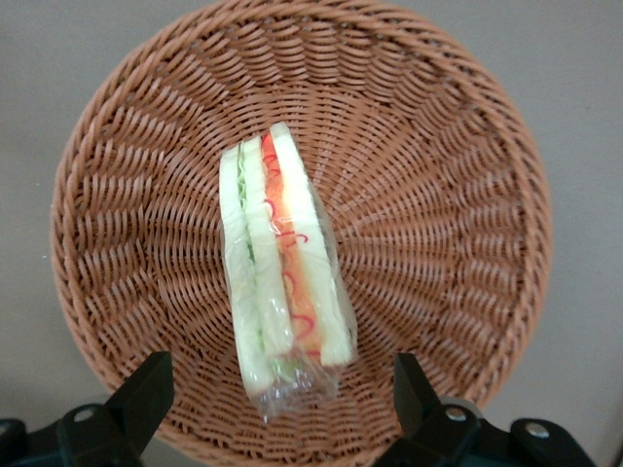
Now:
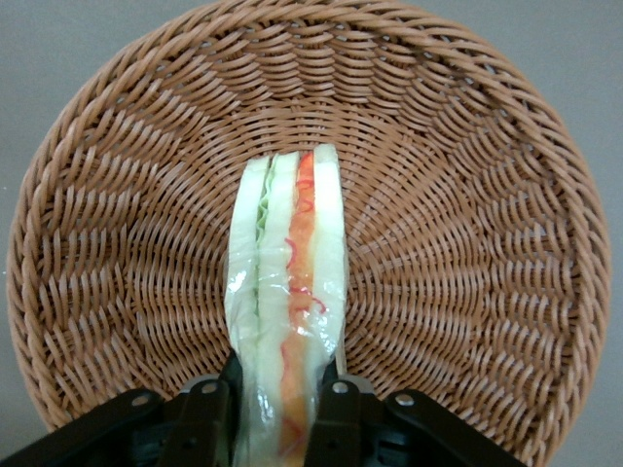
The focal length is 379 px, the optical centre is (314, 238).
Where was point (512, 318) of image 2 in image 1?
[477, 257]
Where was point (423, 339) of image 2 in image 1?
[403, 282]
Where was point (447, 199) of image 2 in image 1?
[413, 160]
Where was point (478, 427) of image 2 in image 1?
[455, 352]
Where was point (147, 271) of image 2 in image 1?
[163, 244]
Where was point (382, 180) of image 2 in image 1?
[355, 147]
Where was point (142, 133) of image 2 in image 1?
[149, 125]
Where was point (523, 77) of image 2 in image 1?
[461, 46]
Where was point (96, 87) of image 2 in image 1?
[109, 89]
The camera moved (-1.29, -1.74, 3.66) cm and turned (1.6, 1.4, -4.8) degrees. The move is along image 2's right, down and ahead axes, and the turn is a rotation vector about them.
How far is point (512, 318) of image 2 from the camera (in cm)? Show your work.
Match in image 1: (477, 257)
Lens distortion: small
With the camera's turn undone = (477, 257) rotated by (-1.6, -1.4, 4.8) degrees = (464, 280)
Shift in x = 464 - 512 = -48 px
Pixels from centre = 464 - 314 = 150 px
Depth = (focal length × move right - pixels from centre × move ahead) / shift = (379 × (-1.29) - 150 × 3.66) / (-48) = (-488.91 - 549) / (-48) = -1037.91 / (-48) = 21.6 cm
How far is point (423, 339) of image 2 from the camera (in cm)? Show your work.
Match in image 1: (403, 282)
Lens distortion: small
With the camera's turn undone = (403, 282) rotated by (-1.6, -1.4, 4.8) degrees = (389, 299)
Shift in y = 299 - 339 = -40 px
Pixels from centre = 299 - 238 = 61 px
Depth = (focal length × move down - pixels from centre × move ahead) / shift = (379 × (-1.74) - 61 × 3.66) / (-40) = (-659.46 - 223.26) / (-40) = -882.72 / (-40) = 22.1 cm
